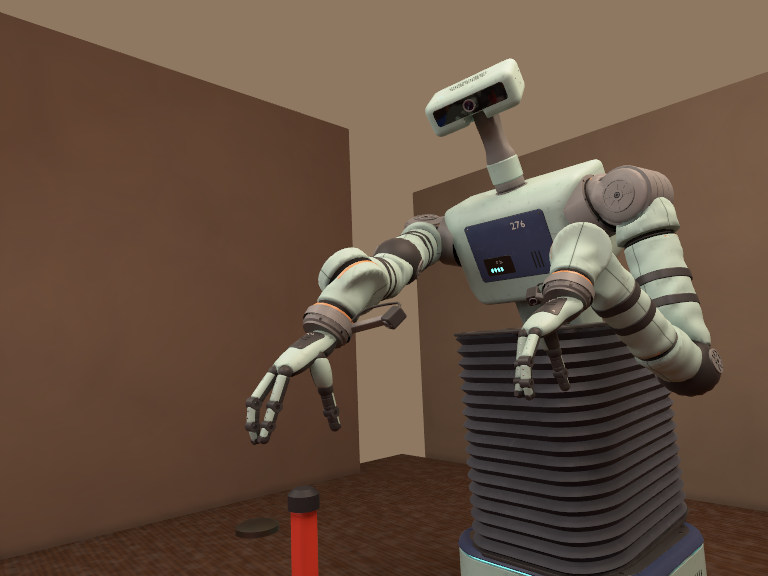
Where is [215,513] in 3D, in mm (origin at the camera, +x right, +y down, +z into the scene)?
(-705, 944, 2200)

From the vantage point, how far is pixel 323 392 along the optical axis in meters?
0.617

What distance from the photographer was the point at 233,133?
256.0 centimetres

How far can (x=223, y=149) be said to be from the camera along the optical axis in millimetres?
2513

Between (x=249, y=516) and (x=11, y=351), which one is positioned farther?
(x=249, y=516)

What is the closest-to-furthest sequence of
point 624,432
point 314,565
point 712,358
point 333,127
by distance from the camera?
1. point 314,565
2. point 712,358
3. point 624,432
4. point 333,127

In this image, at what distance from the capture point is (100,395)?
2030mm

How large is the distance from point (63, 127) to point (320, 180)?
1.236m

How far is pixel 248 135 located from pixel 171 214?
1.955 ft

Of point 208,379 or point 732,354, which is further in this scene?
point 208,379

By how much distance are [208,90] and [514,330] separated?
211.7 centimetres

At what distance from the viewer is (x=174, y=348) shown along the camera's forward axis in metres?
2.245

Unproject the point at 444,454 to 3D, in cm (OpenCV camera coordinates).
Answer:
(35.3, 97.3, 307.0)

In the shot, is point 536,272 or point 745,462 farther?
point 745,462

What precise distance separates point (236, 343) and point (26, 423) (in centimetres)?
85.2

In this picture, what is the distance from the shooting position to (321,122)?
116.14 inches

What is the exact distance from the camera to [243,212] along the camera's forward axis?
2.547 metres

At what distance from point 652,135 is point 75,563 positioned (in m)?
2.756

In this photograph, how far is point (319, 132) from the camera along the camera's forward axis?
9.618ft

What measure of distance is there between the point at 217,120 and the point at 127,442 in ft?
4.892

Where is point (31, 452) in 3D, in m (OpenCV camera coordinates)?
(-1.247, 0.582, 1.860)

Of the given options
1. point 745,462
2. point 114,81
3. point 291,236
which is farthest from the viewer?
point 291,236

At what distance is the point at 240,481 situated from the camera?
237.8 cm
